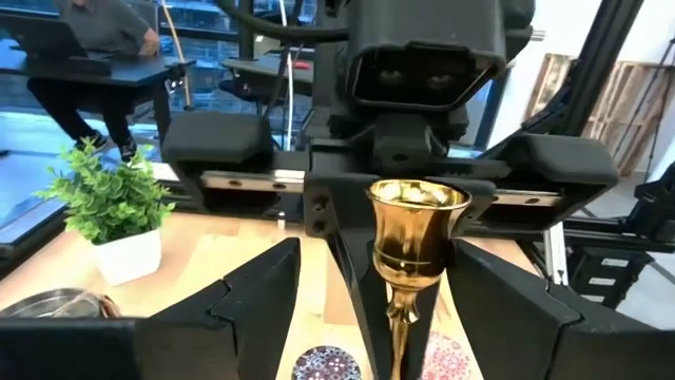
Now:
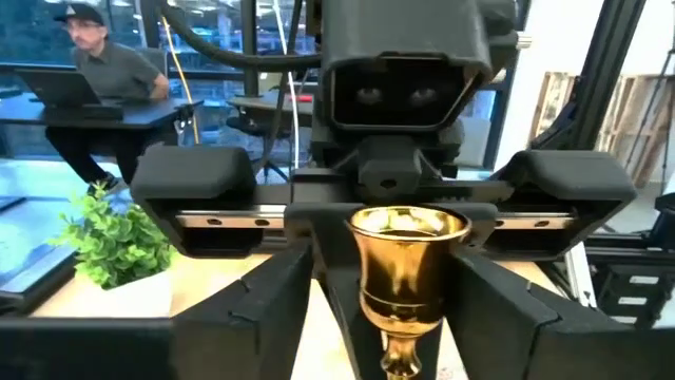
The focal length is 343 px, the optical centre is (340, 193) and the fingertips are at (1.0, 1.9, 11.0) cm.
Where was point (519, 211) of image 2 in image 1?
[513, 189]
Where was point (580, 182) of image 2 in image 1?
[571, 166]
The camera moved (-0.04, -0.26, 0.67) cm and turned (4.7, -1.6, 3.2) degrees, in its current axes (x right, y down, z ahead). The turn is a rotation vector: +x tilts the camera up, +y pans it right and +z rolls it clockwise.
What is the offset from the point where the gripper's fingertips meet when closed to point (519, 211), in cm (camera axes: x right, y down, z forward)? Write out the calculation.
Match in image 1: (513, 189)
Lens distortion: small
Corrected for the turn = (513, 189) rotated by (-4.7, 1.6, -3.2) degrees = (526, 207)
Disparity in x = 526 - 519 = 7 px, too small to triangulate
Estimated depth ≈ 14.3 cm
Right of the camera = (x - centre x) × depth / focal length = (519 - 340) × 14.3 / 343 = 7.5 cm
Down from the camera = (y - centre y) × depth / focal length = (211 - 193) × 14.3 / 343 = 0.8 cm
Offset = (right, down, depth) - fingertips = (7.5, 0.8, 14.3) - (1.0, 1.9, 11.0) = (6.5, -1.1, 3.3) cm
Between the fingers? no
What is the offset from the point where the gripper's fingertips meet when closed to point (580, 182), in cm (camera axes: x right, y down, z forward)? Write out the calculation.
Match in image 1: (571, 166)
Lens distortion: too large to triangulate
Estimated depth ≈ 12.7 cm
Right of the camera = (x - centre x) × depth / focal length = (580 - 340) × 12.7 / 343 = 8.9 cm
Down from the camera = (y - centre y) × depth / focal length = (182 - 193) × 12.7 / 343 = -0.4 cm
Offset = (right, down, depth) - fingertips = (8.9, -0.4, 12.7) - (1.0, 1.9, 11.0) = (7.9, -2.3, 1.7) cm
Between the fingers? no
